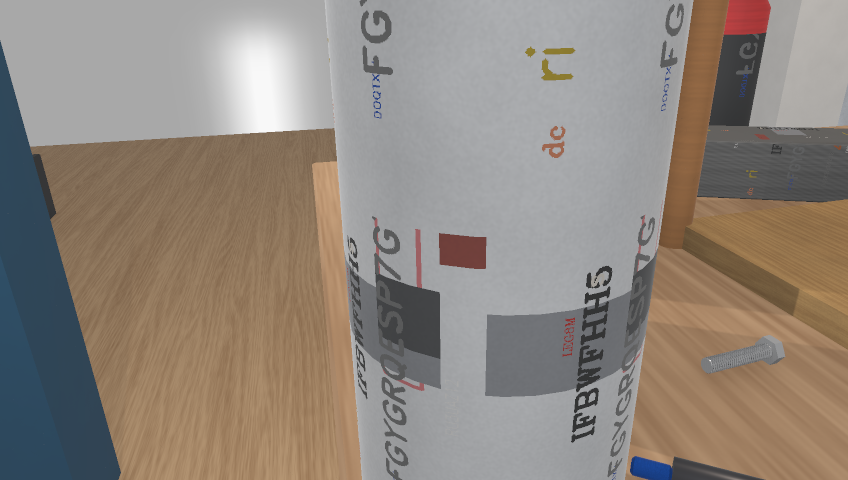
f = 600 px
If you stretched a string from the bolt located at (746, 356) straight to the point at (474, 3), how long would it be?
Approximately 0.191 m
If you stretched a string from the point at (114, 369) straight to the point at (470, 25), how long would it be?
Approximately 1.912 m
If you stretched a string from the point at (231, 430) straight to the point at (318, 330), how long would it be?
Approximately 0.481 m
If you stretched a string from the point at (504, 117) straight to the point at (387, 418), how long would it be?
Approximately 0.068 m
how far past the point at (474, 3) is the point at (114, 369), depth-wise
Approximately 1.643 m
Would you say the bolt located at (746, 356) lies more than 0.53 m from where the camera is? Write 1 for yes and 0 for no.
0
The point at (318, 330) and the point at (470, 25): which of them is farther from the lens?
The point at (318, 330)
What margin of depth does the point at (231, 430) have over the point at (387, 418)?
Approximately 1.355 m
